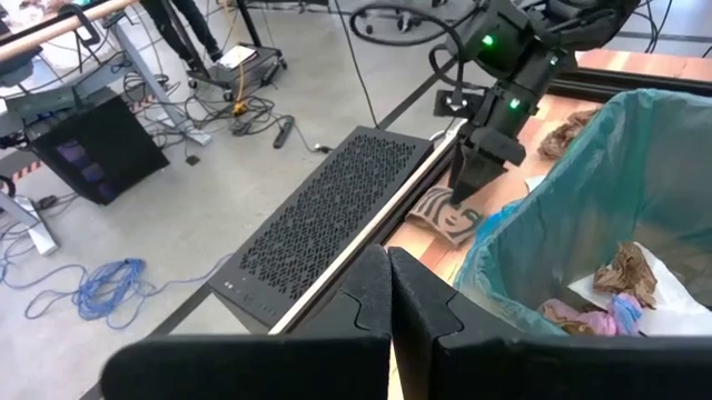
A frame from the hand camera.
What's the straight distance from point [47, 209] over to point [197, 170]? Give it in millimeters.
roughly 977 millimeters

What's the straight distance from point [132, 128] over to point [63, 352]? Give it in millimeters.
roughly 1173 millimeters

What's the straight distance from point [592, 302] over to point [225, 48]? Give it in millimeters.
roughly 3237 millimeters

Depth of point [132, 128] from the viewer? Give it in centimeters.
roughly 200.1 centimeters

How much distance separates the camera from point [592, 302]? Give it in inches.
roughly 11.9 inches

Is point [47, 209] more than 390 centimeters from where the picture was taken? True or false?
false

